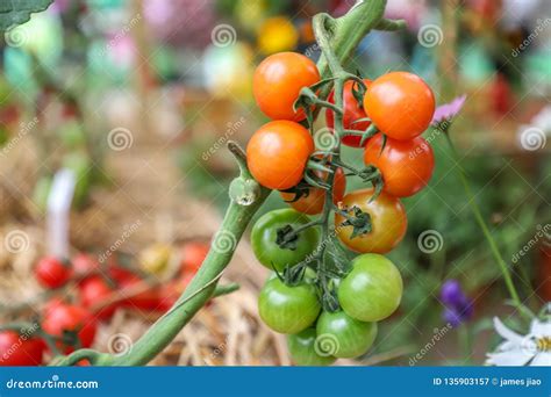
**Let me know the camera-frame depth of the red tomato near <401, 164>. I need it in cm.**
44 cm.

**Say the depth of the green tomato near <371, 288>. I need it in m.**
0.44 m.

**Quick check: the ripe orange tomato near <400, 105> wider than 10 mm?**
Yes.

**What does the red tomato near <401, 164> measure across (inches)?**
1 in.

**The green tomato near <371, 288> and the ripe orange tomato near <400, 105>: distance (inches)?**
3 in.

